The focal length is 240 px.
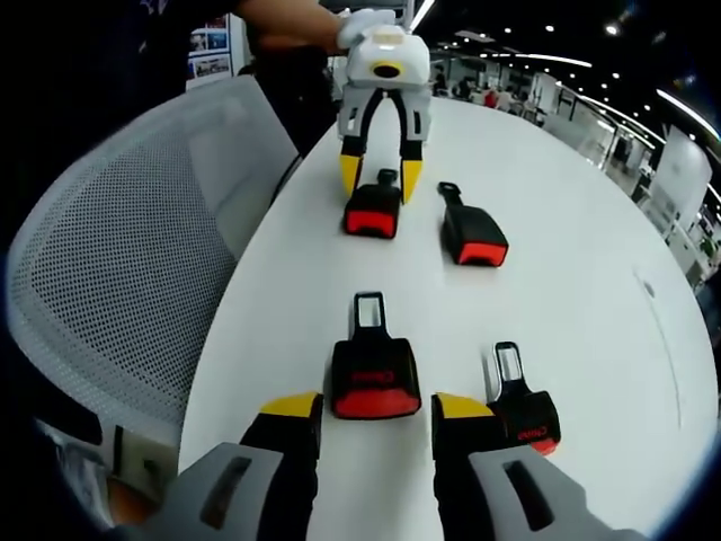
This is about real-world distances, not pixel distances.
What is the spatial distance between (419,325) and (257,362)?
0.119 metres

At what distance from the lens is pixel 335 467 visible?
0.107m

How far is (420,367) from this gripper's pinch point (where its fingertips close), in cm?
3.9

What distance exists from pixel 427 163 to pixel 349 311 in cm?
29.9

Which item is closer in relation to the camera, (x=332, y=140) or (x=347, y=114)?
(x=347, y=114)

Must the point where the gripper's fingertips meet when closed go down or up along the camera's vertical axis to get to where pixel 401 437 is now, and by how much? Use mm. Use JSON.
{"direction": "down", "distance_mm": 32}

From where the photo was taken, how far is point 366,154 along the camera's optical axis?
1.218 feet

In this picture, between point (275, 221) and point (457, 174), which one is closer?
point (275, 221)

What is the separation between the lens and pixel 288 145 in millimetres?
342

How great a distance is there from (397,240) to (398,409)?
156mm

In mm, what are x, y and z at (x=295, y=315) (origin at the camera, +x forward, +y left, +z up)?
(173, 54, -26)

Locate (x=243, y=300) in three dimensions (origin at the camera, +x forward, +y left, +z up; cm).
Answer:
(18.0, 10.4, -1.7)

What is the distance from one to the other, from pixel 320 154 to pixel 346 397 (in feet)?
1.275

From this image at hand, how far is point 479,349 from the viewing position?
0.155 meters

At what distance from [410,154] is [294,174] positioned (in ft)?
0.625

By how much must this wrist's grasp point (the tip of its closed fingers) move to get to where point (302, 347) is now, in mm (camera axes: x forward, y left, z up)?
(31, 49, 15)

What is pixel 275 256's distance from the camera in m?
0.212

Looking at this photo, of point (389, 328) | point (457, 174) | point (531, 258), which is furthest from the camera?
point (457, 174)

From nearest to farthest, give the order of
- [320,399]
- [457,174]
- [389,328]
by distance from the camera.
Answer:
[320,399] → [389,328] → [457,174]

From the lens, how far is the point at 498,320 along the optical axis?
0.171 meters

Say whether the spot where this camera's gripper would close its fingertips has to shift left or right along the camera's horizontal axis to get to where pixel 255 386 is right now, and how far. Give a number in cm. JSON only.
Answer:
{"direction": "left", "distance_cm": 8.0}

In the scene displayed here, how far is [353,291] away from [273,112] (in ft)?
1.120

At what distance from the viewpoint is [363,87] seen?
0.189 metres

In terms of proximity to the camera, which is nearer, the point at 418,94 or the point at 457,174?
the point at 418,94

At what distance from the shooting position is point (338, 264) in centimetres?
20.6

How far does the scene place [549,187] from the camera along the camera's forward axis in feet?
1.156

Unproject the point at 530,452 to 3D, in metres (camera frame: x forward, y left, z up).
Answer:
(0.046, -0.049, -0.052)
